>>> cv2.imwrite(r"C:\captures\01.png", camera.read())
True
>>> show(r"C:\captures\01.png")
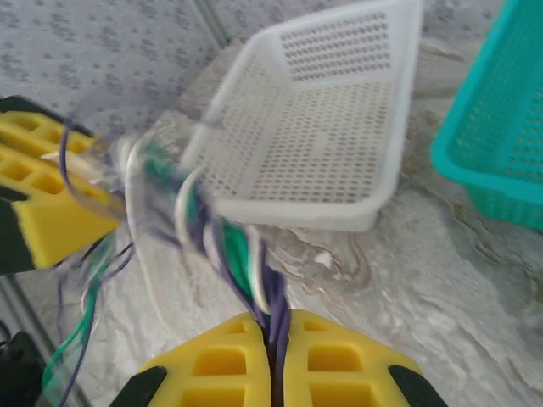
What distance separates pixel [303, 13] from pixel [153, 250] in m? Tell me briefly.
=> About 0.545 m, straight-line.
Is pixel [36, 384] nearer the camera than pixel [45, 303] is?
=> yes
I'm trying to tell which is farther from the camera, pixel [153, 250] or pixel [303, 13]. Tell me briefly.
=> My answer is pixel [303, 13].
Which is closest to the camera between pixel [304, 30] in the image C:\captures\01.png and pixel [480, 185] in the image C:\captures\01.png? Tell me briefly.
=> It looks like pixel [480, 185] in the image C:\captures\01.png is nearer.
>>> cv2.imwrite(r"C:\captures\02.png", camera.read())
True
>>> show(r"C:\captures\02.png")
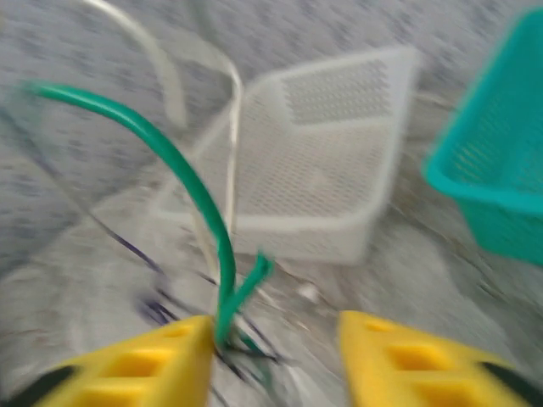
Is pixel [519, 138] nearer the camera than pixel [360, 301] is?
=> no
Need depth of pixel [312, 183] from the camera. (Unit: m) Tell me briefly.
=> 0.466 m from the camera.
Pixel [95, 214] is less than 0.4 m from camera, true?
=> no
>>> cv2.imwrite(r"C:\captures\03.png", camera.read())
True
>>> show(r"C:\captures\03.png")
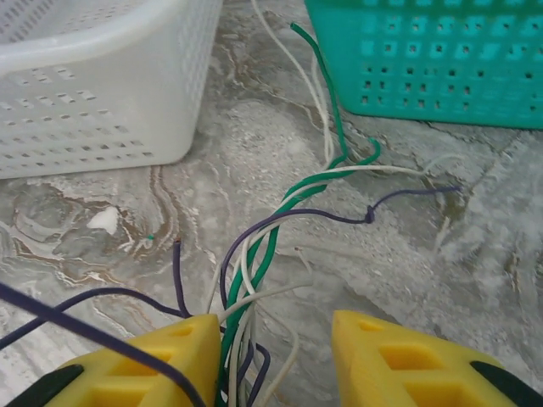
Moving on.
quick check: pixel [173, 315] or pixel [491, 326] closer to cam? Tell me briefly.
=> Pixel [491, 326] is the nearer one.
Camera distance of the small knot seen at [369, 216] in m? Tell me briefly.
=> Maybe 0.176 m.
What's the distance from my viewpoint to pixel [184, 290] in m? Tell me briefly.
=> It's about 0.168 m away.
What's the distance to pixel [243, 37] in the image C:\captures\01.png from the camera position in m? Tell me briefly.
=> I'd say 0.826 m.
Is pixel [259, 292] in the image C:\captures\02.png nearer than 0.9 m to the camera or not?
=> yes
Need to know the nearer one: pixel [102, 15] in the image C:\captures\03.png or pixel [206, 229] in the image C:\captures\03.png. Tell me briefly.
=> Pixel [206, 229] in the image C:\captures\03.png is closest.
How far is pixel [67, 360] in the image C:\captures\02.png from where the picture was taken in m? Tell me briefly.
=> The camera is 0.391 m from pixel [67, 360] in the image C:\captures\02.png.
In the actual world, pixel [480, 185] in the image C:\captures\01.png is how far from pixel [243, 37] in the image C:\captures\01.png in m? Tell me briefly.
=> approx 0.741 m
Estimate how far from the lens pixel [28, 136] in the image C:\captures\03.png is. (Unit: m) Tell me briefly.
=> Roughly 0.179 m from the viewpoint.
